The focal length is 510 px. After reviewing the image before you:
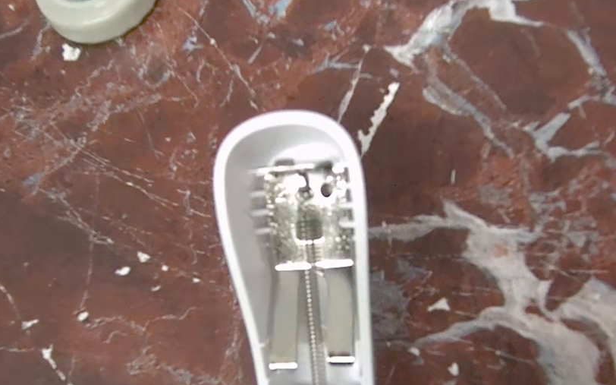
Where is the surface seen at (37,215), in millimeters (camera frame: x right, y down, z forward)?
(-73, 7, 143)

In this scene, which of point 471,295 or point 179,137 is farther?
point 179,137

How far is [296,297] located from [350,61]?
67 millimetres

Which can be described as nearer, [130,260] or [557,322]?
[557,322]

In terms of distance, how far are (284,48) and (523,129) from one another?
66mm

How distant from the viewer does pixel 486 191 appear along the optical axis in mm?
123

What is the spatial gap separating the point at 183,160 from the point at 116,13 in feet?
0.147

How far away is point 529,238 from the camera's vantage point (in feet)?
0.387

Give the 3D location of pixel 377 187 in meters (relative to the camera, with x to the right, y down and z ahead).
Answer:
(0.018, -0.001, 0.129)

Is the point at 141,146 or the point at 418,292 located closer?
the point at 418,292

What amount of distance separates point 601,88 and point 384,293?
72 millimetres

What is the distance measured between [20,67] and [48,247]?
54 mm

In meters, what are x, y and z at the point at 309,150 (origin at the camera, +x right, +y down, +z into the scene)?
(0.000, -0.007, 0.103)

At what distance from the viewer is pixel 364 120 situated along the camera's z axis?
5.32 inches

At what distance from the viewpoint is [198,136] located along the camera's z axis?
0.467 ft

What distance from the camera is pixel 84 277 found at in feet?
0.443

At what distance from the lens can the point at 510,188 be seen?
0.402ft

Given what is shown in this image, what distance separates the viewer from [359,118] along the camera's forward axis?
0.135 metres

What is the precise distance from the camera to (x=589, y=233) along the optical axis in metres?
0.116

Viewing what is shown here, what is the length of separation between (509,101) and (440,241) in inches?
1.52

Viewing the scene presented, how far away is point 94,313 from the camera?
13.1 cm
